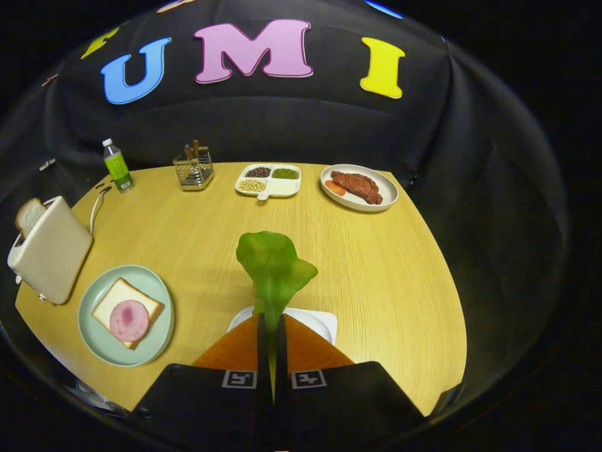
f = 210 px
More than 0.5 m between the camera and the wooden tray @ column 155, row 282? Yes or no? no wooden tray in view
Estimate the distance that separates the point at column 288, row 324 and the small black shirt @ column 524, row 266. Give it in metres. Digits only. no small black shirt in view
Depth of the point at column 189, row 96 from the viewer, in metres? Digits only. 0.460
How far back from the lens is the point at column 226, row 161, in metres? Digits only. 0.669
